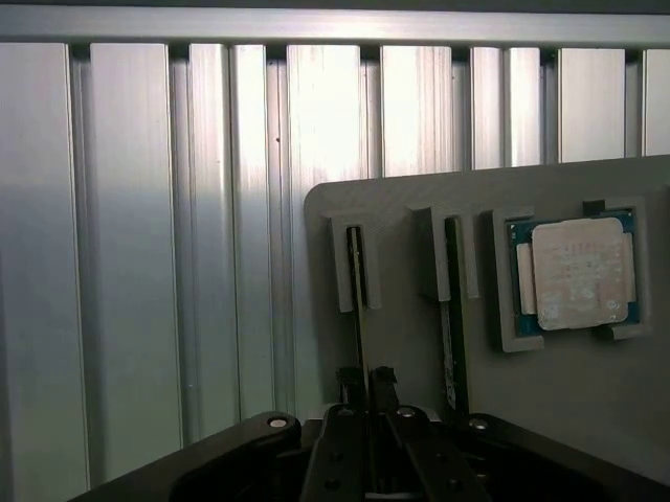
depth at the grey holder near column 586, row 409 (cm): 17.9
the ram near column 358, row 303 z-depth (cm): 14.7
the ribbed metal table near column 135, row 261 depth (cm): 17.1
distance between the ribbed metal table near column 135, row 261 and the square processor chip near column 574, row 274 (cm): 17.8
the point at column 82, row 287 observed depth (cm): 17.0
